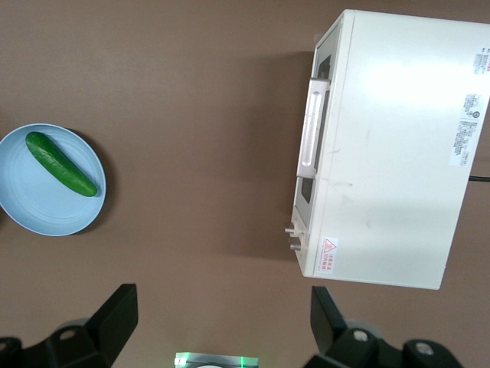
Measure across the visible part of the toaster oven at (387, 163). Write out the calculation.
Real span: about 35.1 cm
Opposite edges: (369, 282), (411, 17)
Span in pixels = sqrt((411 - 369)^2 + (282 - 17)^2) = 268 px
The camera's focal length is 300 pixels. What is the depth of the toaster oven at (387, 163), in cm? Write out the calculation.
Depth = focal length * real span / span in pixels = 300 * 35.1 / 268 = 39.3 cm
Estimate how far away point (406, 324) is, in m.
0.677
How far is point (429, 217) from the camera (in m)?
0.403
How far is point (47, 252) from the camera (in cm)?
63.4
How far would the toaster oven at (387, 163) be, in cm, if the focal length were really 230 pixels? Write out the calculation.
Depth = focal length * real span / span in pixels = 230 * 35.1 / 268 = 30.1 cm
